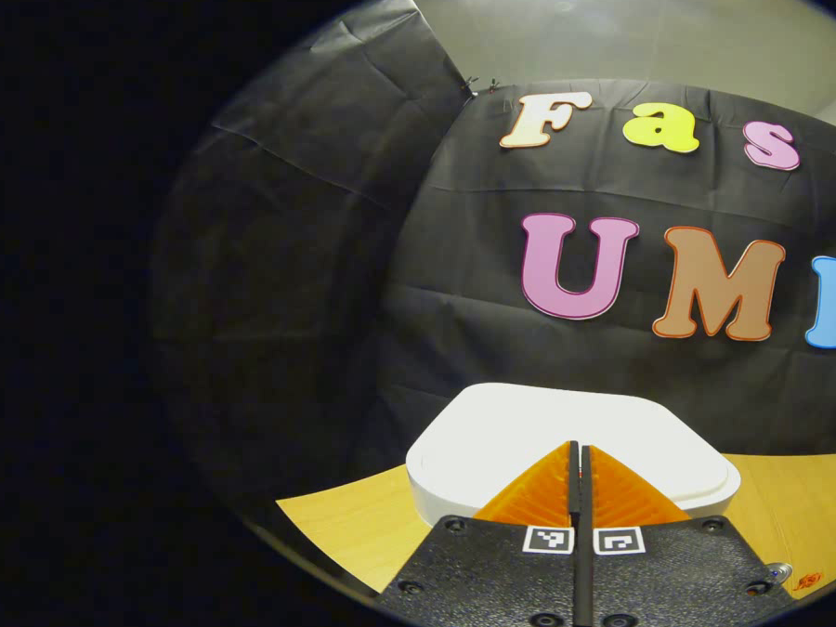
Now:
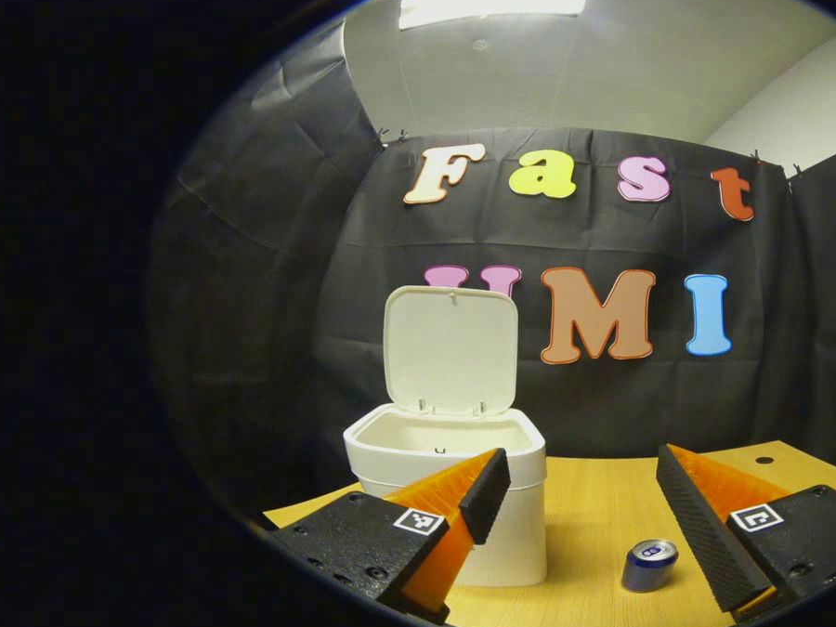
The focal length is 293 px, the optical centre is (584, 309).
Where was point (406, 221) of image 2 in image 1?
[502, 165]
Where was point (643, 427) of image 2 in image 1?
[742, 420]
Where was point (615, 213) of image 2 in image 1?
[743, 176]
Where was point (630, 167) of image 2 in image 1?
[755, 131]
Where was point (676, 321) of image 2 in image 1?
[799, 306]
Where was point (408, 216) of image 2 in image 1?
[504, 161]
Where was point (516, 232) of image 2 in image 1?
[633, 184]
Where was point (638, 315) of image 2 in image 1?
[764, 292]
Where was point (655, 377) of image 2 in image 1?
[767, 365]
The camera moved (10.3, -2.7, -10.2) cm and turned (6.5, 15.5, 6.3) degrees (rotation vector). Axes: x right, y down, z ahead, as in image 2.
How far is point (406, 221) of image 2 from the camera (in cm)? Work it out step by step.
Same point in image 1: (502, 165)
Lens distortion: too large to triangulate
Depth by eye ≈ 79.5 cm
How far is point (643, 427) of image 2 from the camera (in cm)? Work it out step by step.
Same point in image 1: (742, 420)
Lens distortion: too large to triangulate
Depth by eye ≈ 83.2 cm
